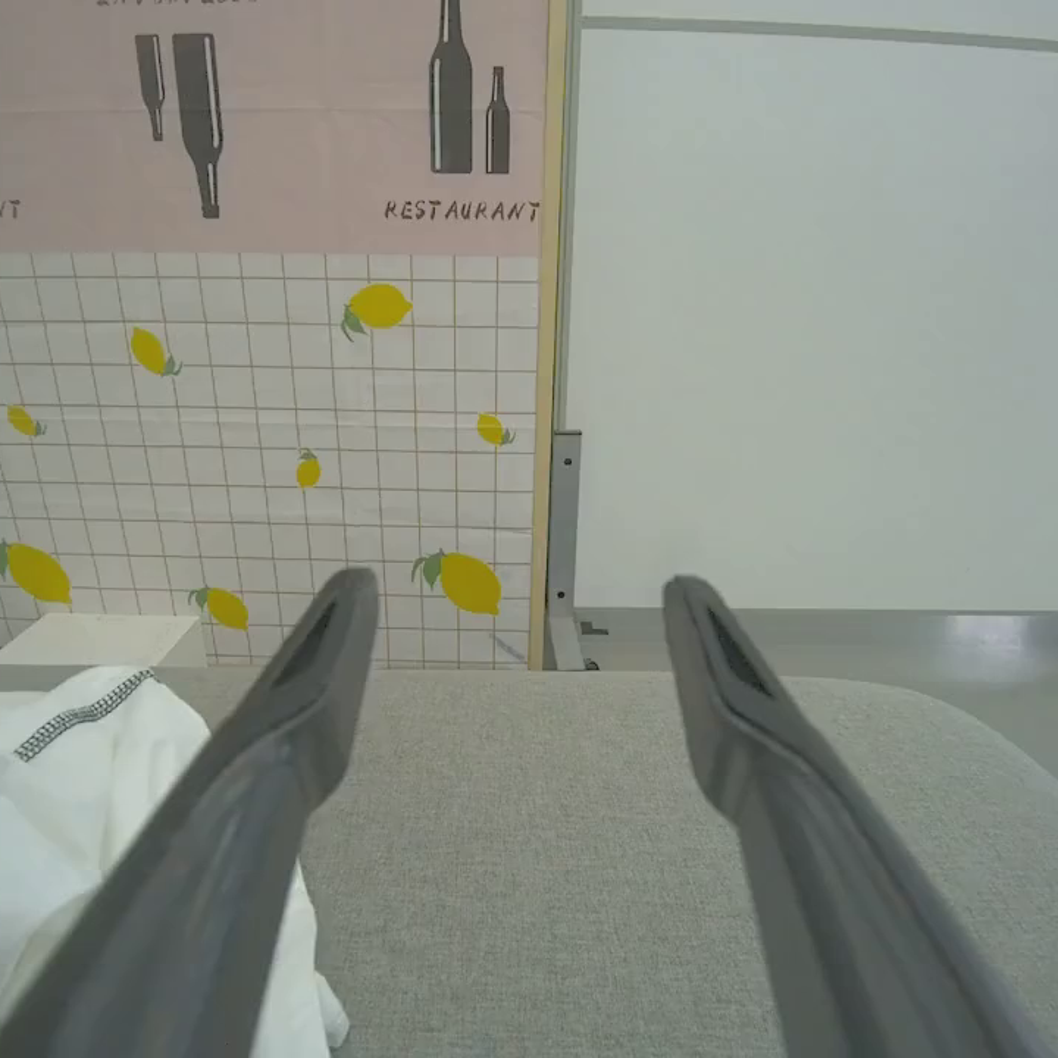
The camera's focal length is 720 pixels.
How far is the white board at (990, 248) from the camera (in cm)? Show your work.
True size: about 79.5 cm
Edges: (974, 610), (1000, 49)
Size in the image = sqrt((1000 - 974)^2 + (610 - 49)^2) = 562 px
Depth = focal length * true size / size in the image = 720 * 79.5 / 562 = 101.9 cm
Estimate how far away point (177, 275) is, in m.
0.83
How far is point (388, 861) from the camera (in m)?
0.32
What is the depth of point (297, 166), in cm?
79.2
